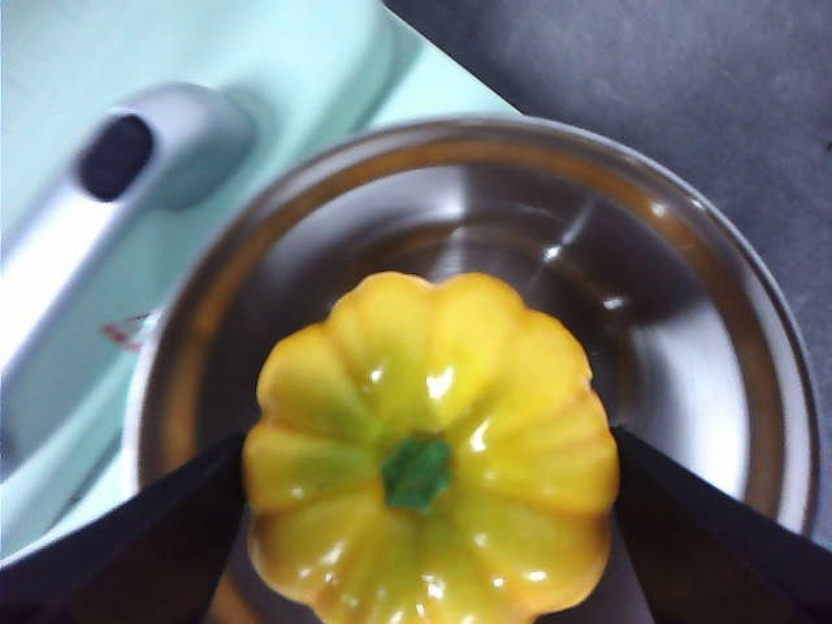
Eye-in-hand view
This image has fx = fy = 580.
fingertips → the pumpkin located at (432, 521):
29 millimetres
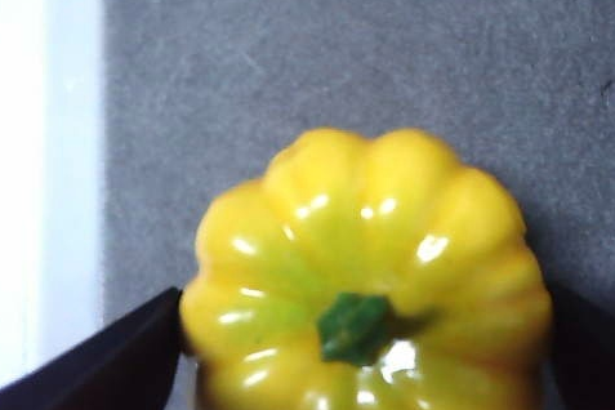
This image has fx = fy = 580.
fingertips → the small glossy yellow-orange ribbed pumpkin located at (365, 297):
25 millimetres
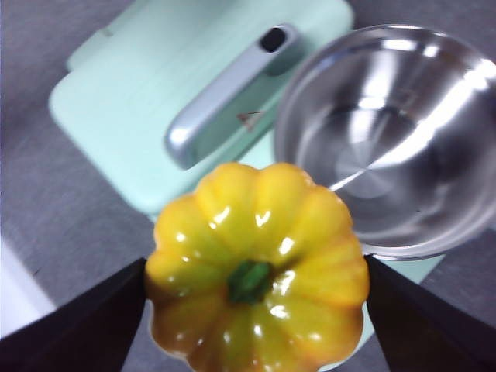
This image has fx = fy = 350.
fingertips → the pumpkin located at (259, 266):
24 millimetres
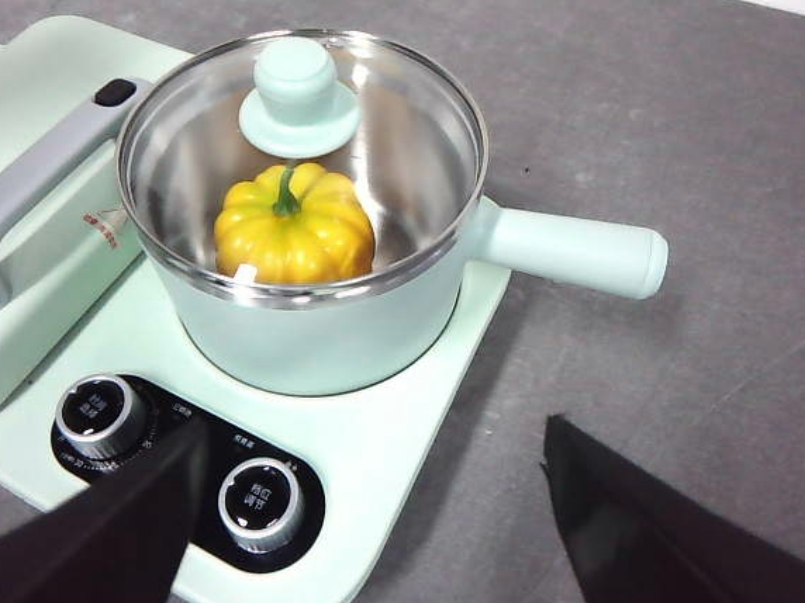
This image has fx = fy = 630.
fingertips → the small steamer located at (321, 323):
128 millimetres
